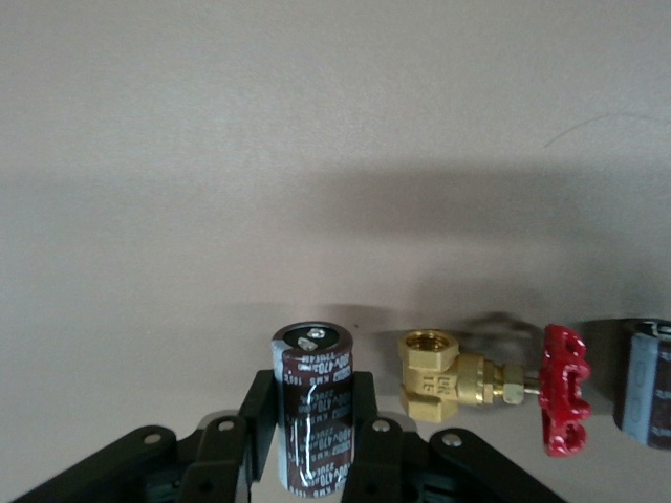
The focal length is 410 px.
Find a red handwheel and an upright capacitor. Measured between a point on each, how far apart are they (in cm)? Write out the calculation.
Red handwheel: pixel (564, 390), depth ≈ 14.5 cm
Upright capacitor: pixel (312, 406), depth ≈ 14.2 cm
Difference in the image plane ≈ 9.0 cm
Depth difference = 14.5 - 14.2 = 0.3 cm
Total distance = √(difference in the image plane² + depth difference²) = √(9.0² + 0.3²) = 9.0 cm
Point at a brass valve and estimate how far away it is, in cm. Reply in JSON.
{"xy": [445, 375], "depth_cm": 17.2}
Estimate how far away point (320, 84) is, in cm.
17.6
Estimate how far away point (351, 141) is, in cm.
18.0
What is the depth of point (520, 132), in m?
0.170
